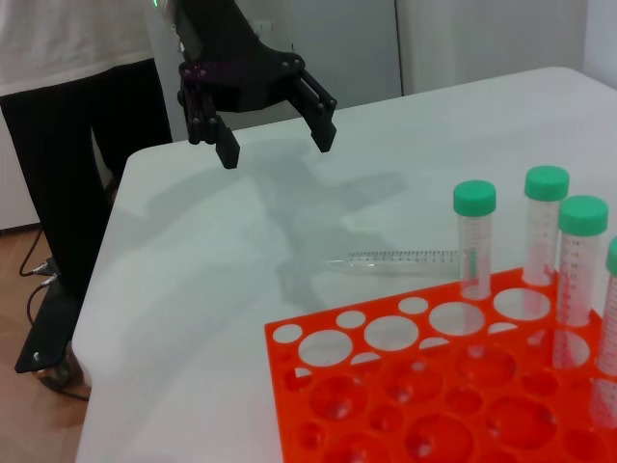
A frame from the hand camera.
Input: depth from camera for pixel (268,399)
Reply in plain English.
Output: About 14.6 inches.
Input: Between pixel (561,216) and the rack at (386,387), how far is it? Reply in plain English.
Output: That's roughly 4.6 inches.
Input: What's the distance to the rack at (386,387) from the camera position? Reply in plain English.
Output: Approximately 11.3 inches.
